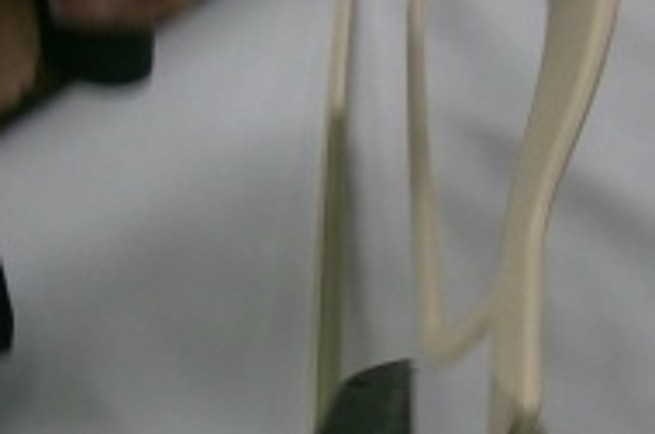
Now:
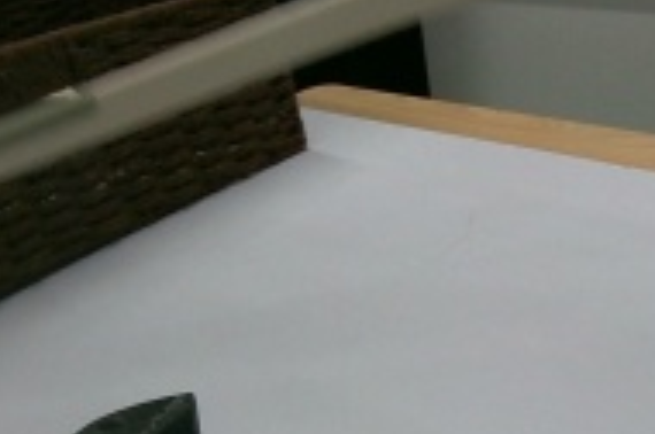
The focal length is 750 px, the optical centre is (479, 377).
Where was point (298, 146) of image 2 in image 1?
out of view
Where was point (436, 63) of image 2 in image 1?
out of view
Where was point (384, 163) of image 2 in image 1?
out of view
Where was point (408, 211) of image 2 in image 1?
out of view
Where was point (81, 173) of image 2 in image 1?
out of view
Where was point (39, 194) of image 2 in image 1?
out of view
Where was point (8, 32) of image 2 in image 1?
out of view
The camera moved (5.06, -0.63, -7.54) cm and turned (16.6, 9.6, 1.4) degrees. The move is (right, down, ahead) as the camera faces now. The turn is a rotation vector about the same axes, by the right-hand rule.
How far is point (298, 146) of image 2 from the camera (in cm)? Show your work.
Match in image 1: out of view, so can't triangulate
Depth ≈ 54.5 cm
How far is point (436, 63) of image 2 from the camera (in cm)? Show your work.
Match in image 1: out of view, so can't triangulate
Depth ≈ 173.5 cm
